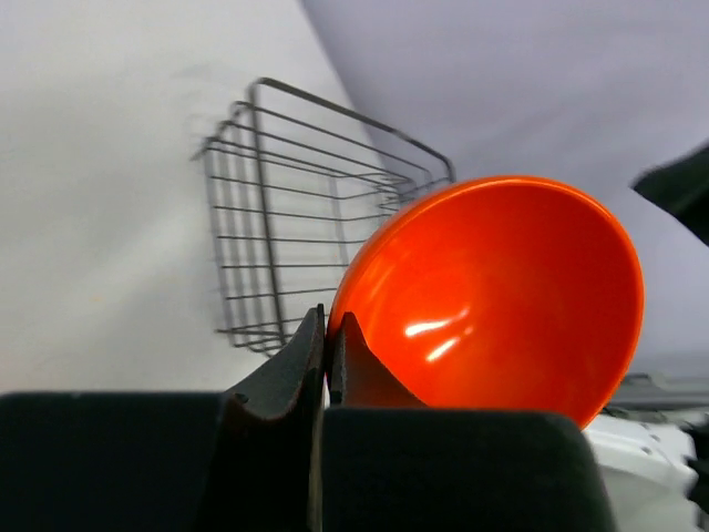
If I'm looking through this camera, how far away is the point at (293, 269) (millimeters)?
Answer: 511
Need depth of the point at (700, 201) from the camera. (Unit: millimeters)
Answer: 331
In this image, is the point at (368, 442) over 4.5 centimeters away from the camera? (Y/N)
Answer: N
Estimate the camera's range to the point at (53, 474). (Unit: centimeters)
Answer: 3
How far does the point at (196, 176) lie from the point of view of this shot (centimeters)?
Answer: 43
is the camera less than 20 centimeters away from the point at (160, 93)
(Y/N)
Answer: N
